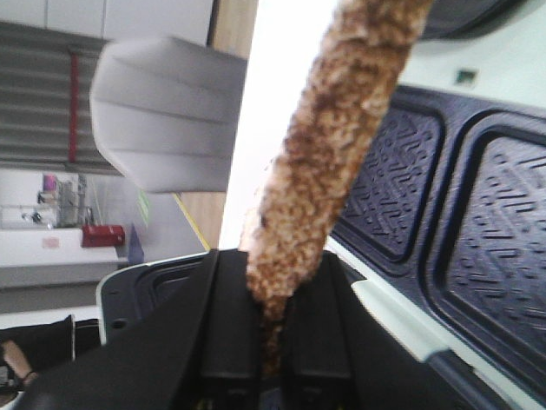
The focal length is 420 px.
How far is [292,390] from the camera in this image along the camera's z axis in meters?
0.08

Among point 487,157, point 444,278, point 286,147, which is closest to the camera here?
point 286,147

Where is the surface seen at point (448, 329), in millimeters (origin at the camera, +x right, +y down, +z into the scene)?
(106, 75, 262)

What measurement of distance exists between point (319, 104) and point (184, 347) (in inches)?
2.01

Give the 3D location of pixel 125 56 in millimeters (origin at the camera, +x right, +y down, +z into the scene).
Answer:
(-432, -434, 1238)

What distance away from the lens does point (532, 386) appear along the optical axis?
0.22 meters

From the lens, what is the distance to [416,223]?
11.30 inches

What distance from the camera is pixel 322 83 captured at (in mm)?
83

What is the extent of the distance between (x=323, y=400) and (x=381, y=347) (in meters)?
0.01

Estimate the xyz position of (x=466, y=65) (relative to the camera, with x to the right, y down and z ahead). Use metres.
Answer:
(0.115, -0.083, 0.251)

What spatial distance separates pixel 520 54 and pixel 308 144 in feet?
0.64

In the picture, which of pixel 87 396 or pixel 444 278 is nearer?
pixel 87 396

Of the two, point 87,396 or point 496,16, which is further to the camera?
point 496,16

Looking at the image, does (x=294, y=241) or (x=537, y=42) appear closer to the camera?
(x=294, y=241)

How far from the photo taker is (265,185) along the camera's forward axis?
0.09 meters

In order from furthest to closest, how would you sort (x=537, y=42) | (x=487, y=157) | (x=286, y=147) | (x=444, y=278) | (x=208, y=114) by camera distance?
1. (x=208, y=114)
2. (x=444, y=278)
3. (x=487, y=157)
4. (x=537, y=42)
5. (x=286, y=147)

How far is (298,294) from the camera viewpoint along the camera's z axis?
0.312ft

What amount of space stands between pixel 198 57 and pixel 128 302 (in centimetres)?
104.8

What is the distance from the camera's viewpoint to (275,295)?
0.10 metres

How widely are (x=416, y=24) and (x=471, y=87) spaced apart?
196mm

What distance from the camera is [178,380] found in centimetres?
6.6

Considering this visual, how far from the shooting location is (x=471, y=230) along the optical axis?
0.25 m

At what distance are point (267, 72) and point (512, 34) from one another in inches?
16.83
